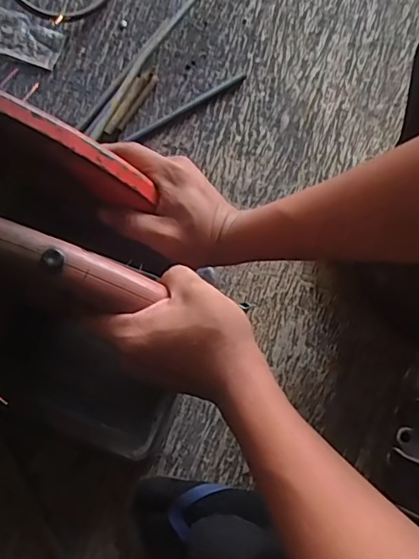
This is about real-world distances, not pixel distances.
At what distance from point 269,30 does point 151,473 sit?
2.205 feet

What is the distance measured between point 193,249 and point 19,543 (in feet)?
1.497

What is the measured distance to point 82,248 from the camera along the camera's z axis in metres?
0.355

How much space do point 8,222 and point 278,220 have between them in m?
0.187

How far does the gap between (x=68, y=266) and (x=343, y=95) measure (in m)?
0.611

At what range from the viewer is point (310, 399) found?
2.258 ft

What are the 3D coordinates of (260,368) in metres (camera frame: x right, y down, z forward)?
(0.033, 0.057, 0.335)

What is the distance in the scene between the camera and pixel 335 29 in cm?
82.5

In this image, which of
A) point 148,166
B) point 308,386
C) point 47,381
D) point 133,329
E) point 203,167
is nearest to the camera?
point 133,329

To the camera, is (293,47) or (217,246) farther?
(293,47)

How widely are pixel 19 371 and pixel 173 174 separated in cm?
33.9

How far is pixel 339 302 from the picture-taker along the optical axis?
712mm

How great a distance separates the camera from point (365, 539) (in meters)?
0.250

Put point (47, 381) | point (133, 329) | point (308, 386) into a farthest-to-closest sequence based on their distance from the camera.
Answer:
point (308, 386), point (47, 381), point (133, 329)

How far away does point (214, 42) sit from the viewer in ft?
2.673

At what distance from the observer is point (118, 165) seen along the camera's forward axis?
0.380 metres

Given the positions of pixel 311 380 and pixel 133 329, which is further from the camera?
pixel 311 380

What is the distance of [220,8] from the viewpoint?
82.8 centimetres

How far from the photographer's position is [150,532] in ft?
2.016

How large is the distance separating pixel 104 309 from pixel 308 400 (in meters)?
0.414

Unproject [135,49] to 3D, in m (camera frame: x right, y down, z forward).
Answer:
(-0.113, -0.351, 0.812)

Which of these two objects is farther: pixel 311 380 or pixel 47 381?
pixel 311 380

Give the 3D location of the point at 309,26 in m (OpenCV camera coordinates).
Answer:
(0.154, -0.390, 0.826)
